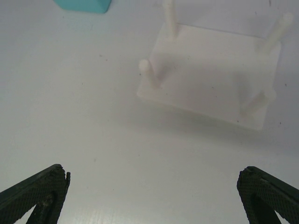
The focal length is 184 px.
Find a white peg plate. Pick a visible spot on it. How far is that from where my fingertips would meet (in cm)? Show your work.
Where the fingertips would meet: pixel (151, 175), depth ≈ 9.6 cm
White peg plate: pixel (215, 83), depth ≈ 24.3 cm
Forward = object depth - fingertip depth = 24.3 - 9.6 = 14.7 cm
Right of the fingertips ≈ 8.7 cm
Down from the fingertips ≈ -7.2 cm
Distance = √(forward² + right² + down²) = √(14.7² + 8.7² + (-7.2)²) = 18.5 cm
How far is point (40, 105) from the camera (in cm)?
29.2
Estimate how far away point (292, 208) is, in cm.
6.0
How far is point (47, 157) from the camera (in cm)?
26.6
